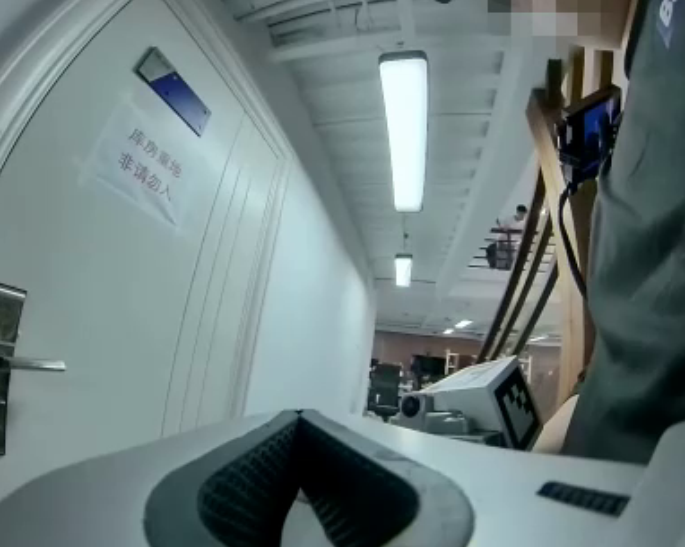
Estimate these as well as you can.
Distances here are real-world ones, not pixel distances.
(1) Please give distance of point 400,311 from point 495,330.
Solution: approximately 2.70 m
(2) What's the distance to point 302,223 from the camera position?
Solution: approximately 1.59 m
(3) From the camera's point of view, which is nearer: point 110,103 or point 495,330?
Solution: point 110,103
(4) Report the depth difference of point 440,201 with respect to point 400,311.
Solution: approximately -2.09 m
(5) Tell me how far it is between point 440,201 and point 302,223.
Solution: approximately 1.42 m
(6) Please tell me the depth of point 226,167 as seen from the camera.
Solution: approximately 0.88 m
